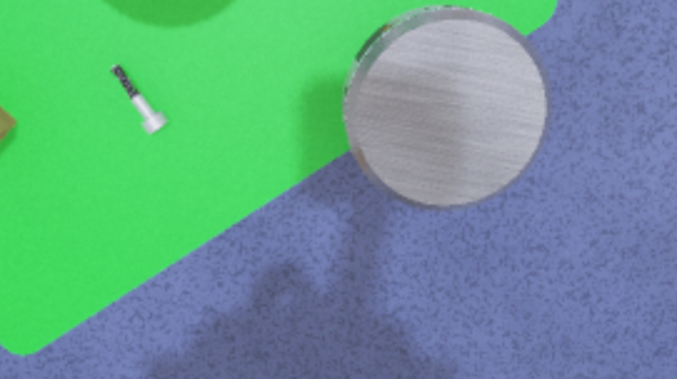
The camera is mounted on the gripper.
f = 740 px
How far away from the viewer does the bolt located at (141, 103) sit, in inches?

12.7 in

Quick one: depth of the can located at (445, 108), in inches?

11.9 in

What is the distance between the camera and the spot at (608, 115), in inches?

13.6 in

